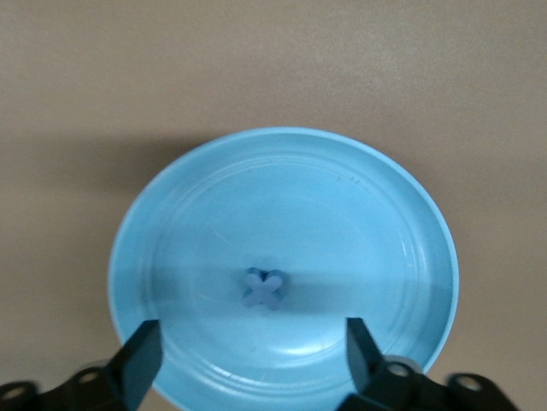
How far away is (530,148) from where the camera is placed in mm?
186

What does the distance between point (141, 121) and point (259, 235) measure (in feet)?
0.304

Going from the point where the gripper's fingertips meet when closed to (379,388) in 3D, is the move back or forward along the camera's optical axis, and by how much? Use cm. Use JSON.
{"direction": "back", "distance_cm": 6.7}

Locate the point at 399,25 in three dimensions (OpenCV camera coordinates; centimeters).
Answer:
(6.4, -9.4, 16.9)

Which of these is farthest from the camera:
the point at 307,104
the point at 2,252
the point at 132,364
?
the point at 2,252

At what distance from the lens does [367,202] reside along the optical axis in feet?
0.614

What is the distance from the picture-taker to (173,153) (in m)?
0.188

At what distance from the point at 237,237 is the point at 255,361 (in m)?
0.088

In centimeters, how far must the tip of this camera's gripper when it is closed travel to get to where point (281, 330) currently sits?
5.5

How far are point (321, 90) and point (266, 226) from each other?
8.2cm

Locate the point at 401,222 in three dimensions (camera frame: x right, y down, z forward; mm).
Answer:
(72, 9, 188)

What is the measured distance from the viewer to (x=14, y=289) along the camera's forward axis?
0.693 feet

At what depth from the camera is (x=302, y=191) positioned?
18.8cm

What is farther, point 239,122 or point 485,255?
point 485,255

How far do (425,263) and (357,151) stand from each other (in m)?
0.080

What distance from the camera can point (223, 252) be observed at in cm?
19.8

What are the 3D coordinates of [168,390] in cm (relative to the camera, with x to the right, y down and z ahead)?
(-6.6, 11.5, 20.4)

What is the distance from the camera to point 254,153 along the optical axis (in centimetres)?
17.5

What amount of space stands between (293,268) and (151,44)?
5.79 inches

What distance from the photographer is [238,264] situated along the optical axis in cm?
20.1

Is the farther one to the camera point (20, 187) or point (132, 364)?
point (20, 187)

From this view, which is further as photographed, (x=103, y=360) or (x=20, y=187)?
(x=103, y=360)

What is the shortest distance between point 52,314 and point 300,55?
0.735ft

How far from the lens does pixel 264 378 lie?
22.1cm

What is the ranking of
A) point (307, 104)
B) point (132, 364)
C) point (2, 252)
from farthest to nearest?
point (2, 252), point (307, 104), point (132, 364)

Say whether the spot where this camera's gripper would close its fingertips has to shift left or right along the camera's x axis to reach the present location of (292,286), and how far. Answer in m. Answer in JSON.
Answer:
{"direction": "right", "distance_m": 0.022}

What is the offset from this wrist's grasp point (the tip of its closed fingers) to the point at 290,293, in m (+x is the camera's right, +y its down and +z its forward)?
(0.020, -0.006, 0.042)
